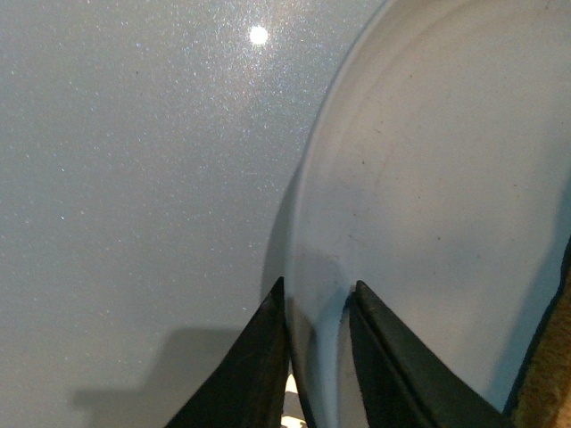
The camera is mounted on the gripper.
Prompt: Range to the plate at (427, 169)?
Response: ~4.3 inches

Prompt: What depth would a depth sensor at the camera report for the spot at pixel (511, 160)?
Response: ~4.5 inches

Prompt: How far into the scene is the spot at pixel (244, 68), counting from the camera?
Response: ~4.2 inches

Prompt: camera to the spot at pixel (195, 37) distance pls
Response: ~4.2 inches

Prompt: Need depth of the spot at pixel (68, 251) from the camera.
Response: ~4.1 inches

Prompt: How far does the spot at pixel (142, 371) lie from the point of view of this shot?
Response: ~4.2 inches

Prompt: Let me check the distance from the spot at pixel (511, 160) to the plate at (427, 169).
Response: ~1.2 inches

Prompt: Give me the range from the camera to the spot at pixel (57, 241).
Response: ~4.1 inches

